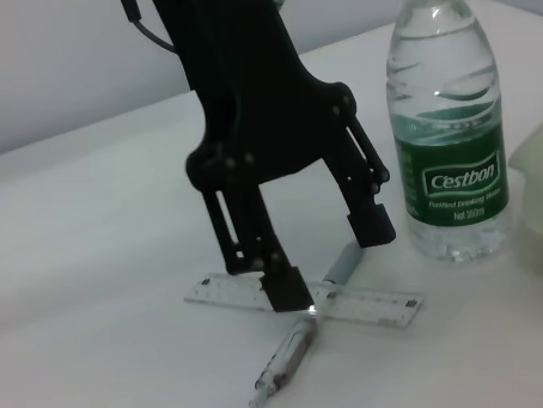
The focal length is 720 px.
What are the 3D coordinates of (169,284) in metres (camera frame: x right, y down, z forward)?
(-0.069, 0.054, 0.489)

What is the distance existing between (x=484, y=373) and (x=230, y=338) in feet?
0.473

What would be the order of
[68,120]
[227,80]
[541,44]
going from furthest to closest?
[68,120] → [541,44] → [227,80]

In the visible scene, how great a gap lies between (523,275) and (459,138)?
9.0cm

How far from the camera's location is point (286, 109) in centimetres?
31.0

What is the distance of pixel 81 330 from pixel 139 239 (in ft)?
0.337

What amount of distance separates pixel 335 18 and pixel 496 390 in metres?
0.571

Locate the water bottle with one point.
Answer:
[449,141]

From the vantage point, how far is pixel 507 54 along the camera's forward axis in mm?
690

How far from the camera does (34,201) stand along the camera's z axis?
65.5cm

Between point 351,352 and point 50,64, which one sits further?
point 50,64

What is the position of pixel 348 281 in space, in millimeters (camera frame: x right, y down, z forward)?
(47, 48, 446)

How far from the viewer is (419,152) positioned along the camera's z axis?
0.401 meters

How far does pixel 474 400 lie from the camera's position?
1.137 feet

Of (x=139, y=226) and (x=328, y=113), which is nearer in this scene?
(x=328, y=113)

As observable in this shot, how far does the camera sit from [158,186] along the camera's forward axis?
62.3 centimetres

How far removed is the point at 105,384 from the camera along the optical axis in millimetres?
416

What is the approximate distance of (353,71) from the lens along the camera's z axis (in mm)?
745
